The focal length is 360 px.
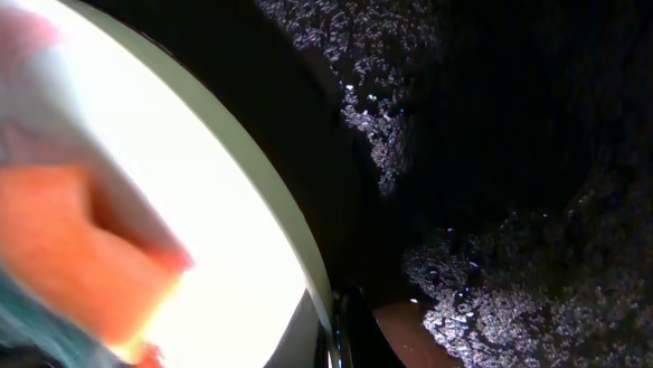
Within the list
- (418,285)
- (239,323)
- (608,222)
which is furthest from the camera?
(239,323)

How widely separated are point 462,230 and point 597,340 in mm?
37

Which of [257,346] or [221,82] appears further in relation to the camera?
[257,346]

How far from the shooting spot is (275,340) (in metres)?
0.111

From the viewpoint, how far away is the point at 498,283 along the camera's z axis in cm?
8.0

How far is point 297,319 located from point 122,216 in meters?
0.073

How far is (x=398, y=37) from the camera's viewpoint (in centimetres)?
6.6

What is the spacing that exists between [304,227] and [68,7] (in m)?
0.077

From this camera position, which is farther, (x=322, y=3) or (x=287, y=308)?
(x=287, y=308)

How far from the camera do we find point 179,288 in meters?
0.118

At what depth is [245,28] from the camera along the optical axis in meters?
0.075

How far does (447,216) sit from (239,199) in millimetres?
50

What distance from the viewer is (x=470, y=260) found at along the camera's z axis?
80 millimetres

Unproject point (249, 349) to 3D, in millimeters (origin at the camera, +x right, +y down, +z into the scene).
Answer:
(-25, 54, 118)

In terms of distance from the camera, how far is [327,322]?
0.259 feet

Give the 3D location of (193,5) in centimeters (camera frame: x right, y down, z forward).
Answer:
(-2.8, -3.8, 7.7)

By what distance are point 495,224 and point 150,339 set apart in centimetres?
12.8

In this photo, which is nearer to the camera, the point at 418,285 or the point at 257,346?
the point at 418,285

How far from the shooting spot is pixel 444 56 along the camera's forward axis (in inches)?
2.55

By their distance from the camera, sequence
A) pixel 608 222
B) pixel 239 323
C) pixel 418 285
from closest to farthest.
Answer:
1. pixel 608 222
2. pixel 418 285
3. pixel 239 323

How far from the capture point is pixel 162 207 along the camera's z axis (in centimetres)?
10.6

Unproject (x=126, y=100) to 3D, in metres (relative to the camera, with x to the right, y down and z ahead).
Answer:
(-0.051, -0.022, 0.092)

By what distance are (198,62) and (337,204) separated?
4.6 cm
